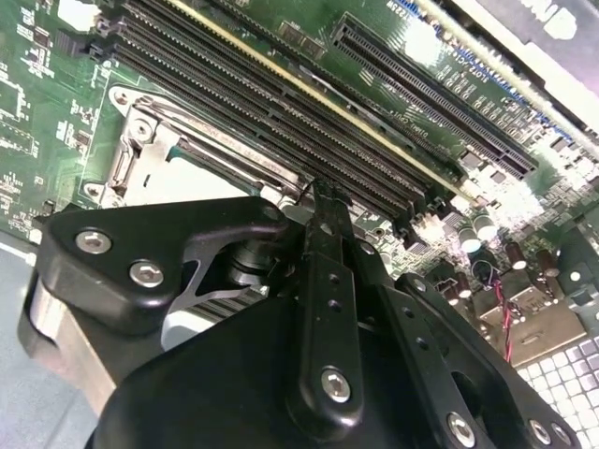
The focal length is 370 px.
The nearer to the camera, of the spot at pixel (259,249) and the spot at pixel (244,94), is the spot at pixel (259,249).
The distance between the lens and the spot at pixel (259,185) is 163 millimetres.
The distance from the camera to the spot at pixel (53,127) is 160 millimetres.
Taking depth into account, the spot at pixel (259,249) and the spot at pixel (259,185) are 61 millimetres apart.
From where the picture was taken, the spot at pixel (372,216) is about 173 millimetres away.
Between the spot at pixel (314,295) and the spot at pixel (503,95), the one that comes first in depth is the spot at pixel (314,295).
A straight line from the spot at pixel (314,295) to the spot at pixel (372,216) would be 98 millimetres long.
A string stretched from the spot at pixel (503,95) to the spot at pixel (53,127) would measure 182 millimetres.
